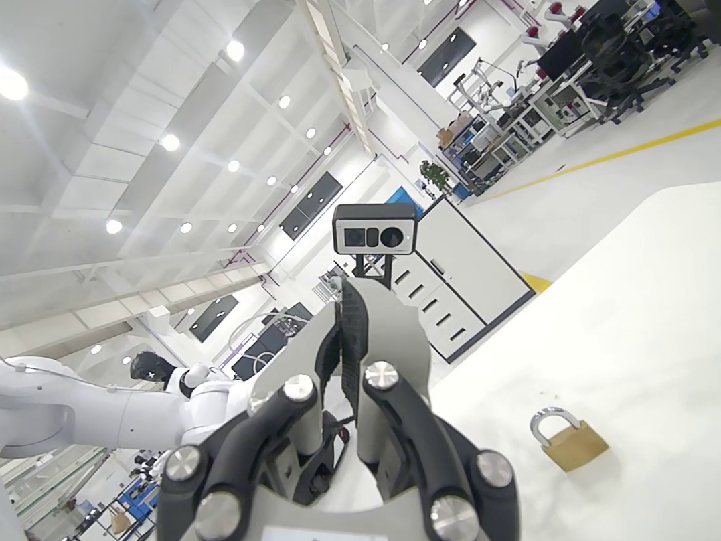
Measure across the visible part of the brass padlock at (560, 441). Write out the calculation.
True size ≈ 4.2 cm
Opposite edges: (547, 455), (581, 421)
Size in pixels = √((581 − 547)² + (455 − 421)²) = 48 px
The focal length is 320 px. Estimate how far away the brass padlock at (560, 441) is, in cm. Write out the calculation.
Distance = focal length × true size / size in pixels = 320 × 4.2 / 48 = 28.0 cm
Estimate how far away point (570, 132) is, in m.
4.471
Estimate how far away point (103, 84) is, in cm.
275.8
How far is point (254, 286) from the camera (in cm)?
629.2
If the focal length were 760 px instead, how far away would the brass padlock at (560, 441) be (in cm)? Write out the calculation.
Distance = focal length × true size / size in pixels = 760 × 4.2 / 48 = 66.5 cm
